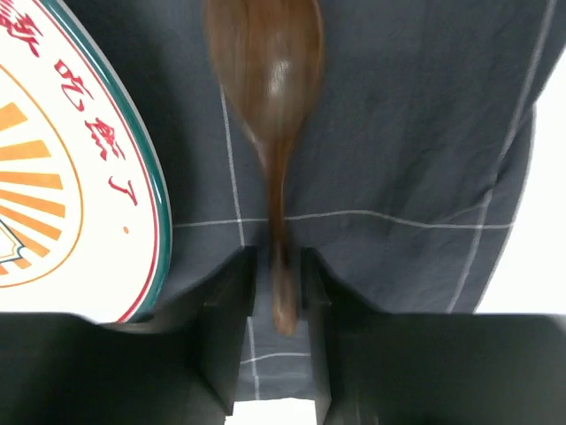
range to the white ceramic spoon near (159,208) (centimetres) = not visible
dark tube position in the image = not in frame
